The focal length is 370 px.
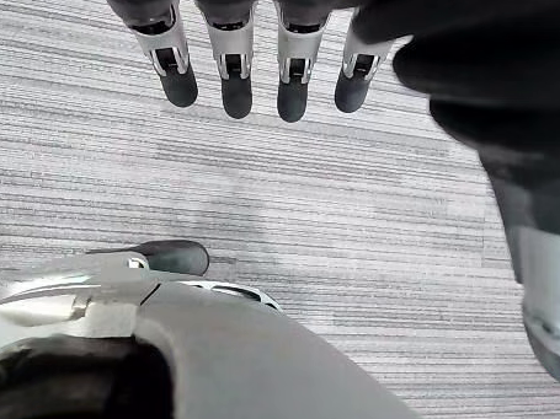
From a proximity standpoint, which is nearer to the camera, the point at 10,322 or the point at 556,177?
the point at 556,177

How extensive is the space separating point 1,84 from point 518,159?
2.139 ft

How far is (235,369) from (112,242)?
19.85 inches

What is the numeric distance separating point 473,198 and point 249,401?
2.255 feet

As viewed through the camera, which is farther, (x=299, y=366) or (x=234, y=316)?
(x=234, y=316)

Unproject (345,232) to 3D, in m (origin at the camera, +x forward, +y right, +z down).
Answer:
(0.631, 0.111, 0.039)

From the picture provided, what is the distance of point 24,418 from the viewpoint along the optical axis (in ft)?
0.325

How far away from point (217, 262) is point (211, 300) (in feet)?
1.451

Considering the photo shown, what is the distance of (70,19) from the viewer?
0.544 metres

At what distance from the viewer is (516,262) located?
3.63 inches

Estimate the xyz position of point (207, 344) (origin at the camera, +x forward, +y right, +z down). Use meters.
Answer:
(0.120, -0.023, 0.043)

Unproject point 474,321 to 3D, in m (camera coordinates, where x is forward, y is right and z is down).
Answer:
(0.681, 0.350, 0.200)

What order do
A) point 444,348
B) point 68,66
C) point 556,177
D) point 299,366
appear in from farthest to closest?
point 444,348 → point 68,66 → point 299,366 → point 556,177

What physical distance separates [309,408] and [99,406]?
0.056 meters

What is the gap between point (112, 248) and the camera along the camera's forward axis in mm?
555

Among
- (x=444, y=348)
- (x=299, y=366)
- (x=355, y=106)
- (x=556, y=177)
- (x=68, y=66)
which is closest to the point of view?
(x=556, y=177)

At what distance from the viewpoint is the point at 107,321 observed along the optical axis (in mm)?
137

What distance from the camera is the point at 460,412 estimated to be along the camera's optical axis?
674mm

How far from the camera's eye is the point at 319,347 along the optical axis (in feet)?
0.418

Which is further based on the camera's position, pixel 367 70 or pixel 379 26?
pixel 367 70

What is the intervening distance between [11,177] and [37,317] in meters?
0.480

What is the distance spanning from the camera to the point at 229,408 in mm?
94

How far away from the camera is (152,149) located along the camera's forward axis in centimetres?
56.6
